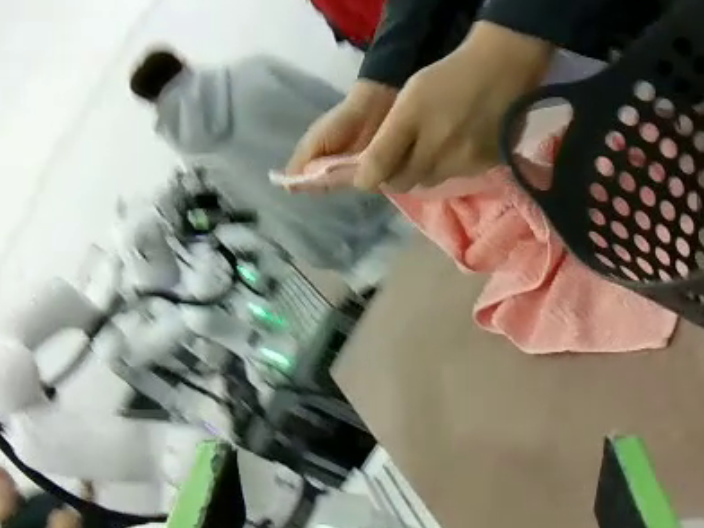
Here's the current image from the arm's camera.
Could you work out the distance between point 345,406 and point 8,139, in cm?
327.2
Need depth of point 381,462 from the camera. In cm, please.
121.3
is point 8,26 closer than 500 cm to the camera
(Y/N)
Y
